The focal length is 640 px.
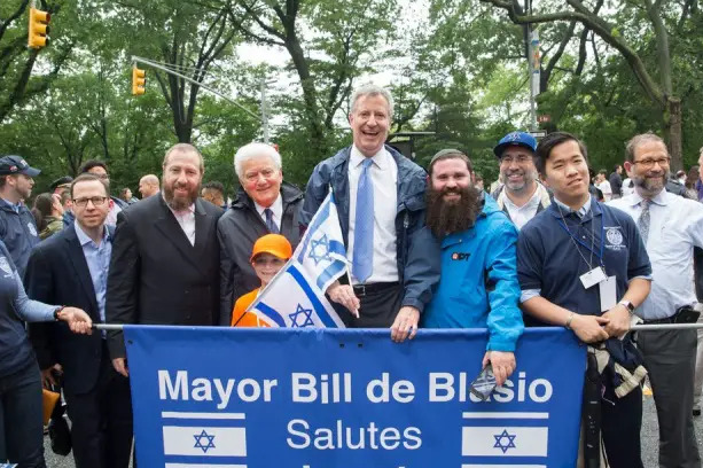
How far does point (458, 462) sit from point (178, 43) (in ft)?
84.0

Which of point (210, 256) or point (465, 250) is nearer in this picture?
point (465, 250)

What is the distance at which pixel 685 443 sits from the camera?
11.4 feet

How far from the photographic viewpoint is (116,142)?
4267cm

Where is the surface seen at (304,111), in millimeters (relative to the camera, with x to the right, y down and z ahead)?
(-1898, -4940, 26229)

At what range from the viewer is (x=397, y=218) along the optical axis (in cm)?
339

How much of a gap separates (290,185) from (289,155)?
23.2 m

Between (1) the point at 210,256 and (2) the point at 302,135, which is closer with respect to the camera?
(1) the point at 210,256

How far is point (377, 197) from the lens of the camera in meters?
3.43

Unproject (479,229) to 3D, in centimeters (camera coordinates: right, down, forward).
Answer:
(64, -2, 318)

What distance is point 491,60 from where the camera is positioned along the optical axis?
22.7m

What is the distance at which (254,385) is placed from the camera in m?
2.96

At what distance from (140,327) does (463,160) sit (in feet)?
5.90

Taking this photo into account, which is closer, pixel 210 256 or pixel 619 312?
pixel 619 312

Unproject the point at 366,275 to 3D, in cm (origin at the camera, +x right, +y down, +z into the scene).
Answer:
(8, 22, 338)

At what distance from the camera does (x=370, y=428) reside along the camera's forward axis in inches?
116

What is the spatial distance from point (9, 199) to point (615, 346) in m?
5.50

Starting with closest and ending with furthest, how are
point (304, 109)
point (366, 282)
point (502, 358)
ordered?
point (502, 358)
point (366, 282)
point (304, 109)

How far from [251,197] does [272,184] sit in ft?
0.50

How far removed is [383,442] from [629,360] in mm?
1238

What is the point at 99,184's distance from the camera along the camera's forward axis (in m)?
3.93

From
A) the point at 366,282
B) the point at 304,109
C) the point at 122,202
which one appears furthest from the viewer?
the point at 304,109

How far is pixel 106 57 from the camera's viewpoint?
25317 mm
